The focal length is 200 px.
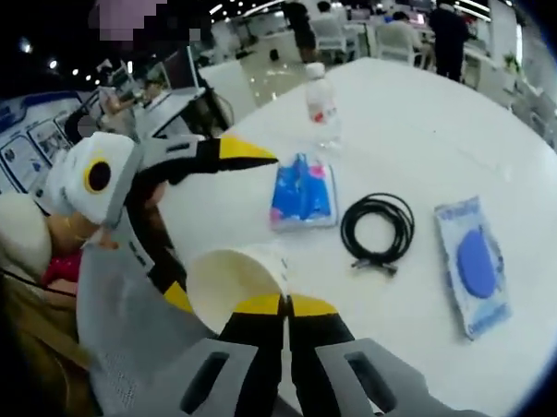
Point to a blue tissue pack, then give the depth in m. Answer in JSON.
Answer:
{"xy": [304, 189], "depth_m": 0.302}

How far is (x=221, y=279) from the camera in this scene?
0.121m

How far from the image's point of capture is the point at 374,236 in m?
0.256

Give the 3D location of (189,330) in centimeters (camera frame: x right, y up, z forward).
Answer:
(-14.4, -19.6, 24.6)

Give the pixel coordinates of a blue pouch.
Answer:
[475, 268]

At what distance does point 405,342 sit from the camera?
0.160m

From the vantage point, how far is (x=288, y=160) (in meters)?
0.397

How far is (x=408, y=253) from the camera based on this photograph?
0.736ft

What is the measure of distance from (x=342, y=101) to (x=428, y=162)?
320mm

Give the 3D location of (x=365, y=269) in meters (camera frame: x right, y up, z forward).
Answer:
(0.115, -0.082, 0.234)

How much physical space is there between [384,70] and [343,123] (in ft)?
1.694

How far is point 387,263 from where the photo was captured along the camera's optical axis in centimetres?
22.1

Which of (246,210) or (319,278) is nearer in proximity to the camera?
(319,278)

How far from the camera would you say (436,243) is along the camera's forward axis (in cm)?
21.5

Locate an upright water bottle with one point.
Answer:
(323, 105)

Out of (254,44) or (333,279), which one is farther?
(254,44)

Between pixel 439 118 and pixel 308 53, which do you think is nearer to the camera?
pixel 439 118

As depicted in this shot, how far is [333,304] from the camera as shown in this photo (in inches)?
8.74

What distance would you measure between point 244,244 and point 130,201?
0.654 feet

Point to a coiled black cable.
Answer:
(381, 229)

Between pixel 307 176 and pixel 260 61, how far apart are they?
5.177m

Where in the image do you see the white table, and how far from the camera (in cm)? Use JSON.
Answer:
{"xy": [429, 129], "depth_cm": 33.9}

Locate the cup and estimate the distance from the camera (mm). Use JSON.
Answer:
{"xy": [227, 284], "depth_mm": 121}
